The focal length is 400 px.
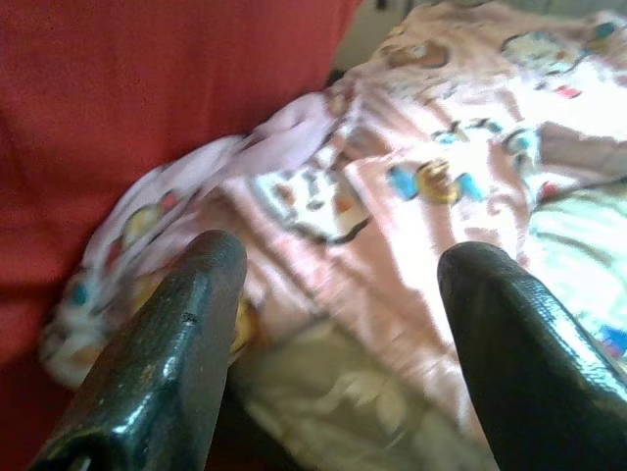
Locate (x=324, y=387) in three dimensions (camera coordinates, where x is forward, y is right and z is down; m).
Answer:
(0.433, 0.011, 0.162)

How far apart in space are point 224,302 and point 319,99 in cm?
71.5

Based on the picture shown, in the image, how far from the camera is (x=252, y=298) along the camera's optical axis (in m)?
0.408

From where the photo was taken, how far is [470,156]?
1.928 ft

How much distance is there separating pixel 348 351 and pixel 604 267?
37.1 cm

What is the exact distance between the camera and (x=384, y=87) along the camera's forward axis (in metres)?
0.830

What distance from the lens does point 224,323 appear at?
0.083m

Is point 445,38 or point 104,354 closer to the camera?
point 104,354

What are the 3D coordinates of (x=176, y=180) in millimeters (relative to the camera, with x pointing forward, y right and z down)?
(514, -180, -76)

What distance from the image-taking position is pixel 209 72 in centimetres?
48.5

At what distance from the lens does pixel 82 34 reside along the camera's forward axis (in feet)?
1.024

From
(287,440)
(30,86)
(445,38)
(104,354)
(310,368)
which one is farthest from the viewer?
(445,38)

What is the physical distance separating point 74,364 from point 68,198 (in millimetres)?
176

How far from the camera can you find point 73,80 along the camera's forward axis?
1.077ft

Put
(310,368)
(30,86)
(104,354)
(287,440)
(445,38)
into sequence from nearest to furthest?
(104,354) < (30,86) < (310,368) < (287,440) < (445,38)

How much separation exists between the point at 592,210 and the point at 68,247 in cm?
71.9

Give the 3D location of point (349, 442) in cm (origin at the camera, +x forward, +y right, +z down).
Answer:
(44.2, 3.9, 22.8)

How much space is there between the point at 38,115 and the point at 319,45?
49.1 cm

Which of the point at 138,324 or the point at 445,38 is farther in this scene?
the point at 445,38

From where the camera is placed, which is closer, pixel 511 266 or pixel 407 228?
pixel 511 266

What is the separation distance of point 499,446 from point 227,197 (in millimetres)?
390

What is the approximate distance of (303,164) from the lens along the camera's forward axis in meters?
0.556

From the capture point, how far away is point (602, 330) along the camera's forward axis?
17.35 inches
